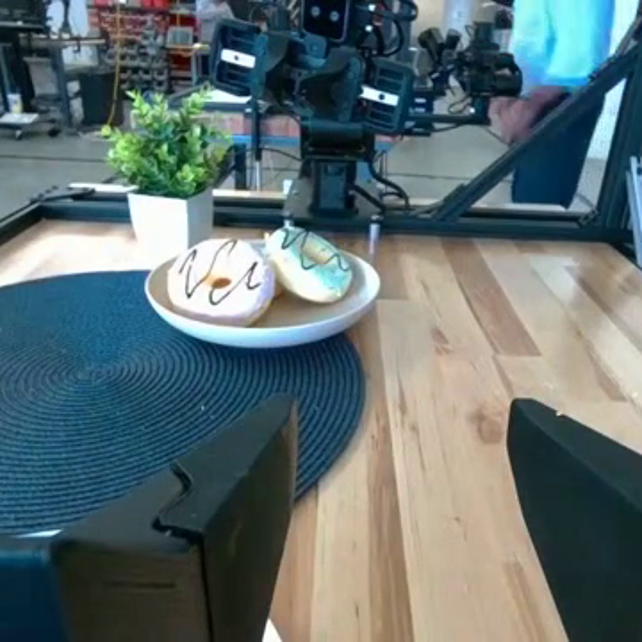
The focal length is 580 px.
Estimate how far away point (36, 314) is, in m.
0.49
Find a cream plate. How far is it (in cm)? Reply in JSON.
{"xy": [289, 329], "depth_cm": 42.5}
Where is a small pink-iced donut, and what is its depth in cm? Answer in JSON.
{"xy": [222, 277], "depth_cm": 47.6}
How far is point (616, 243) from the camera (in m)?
0.76
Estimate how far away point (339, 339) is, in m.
0.48
